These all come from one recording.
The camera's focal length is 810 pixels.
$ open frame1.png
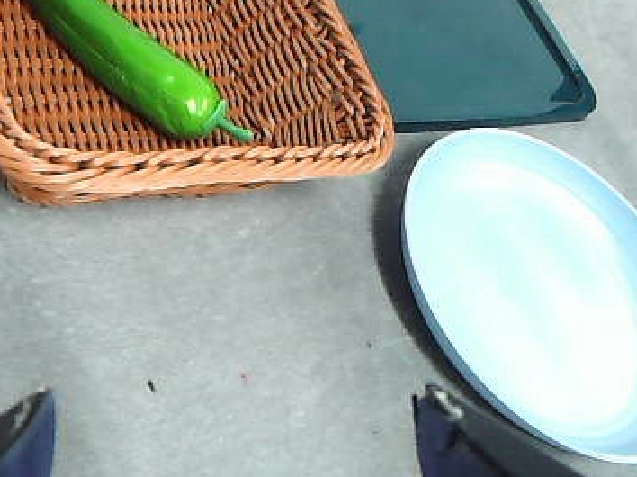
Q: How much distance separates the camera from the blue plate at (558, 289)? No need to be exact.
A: Roughly 49 cm.
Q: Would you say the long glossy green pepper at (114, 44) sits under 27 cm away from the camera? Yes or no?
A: No
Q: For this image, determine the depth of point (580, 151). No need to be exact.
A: Looks like 58 cm.
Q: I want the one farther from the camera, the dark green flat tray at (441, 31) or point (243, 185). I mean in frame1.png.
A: The dark green flat tray at (441, 31) is further.
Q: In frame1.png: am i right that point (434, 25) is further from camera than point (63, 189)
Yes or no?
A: Yes
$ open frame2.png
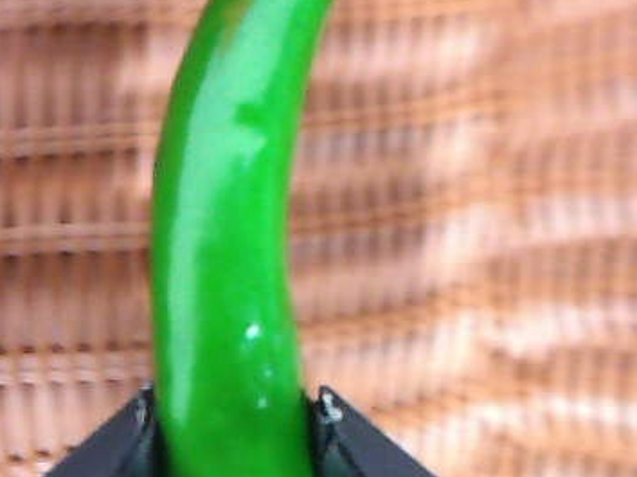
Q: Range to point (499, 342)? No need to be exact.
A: 18 cm.
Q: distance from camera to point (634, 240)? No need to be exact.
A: It's about 16 cm away.
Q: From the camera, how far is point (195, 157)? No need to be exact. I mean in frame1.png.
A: That's 32 cm.
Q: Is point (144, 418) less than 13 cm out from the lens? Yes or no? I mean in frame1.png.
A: No
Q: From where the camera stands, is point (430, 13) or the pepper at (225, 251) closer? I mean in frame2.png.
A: That's the pepper at (225, 251).
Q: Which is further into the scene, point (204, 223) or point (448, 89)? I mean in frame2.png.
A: Point (448, 89) is the more distant one.
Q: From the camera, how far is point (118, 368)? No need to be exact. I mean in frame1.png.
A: That's 32 cm.
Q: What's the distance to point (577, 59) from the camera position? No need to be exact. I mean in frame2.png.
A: Roughly 17 cm.
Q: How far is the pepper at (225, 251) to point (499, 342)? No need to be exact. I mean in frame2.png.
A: Roughly 9 cm in a straight line.
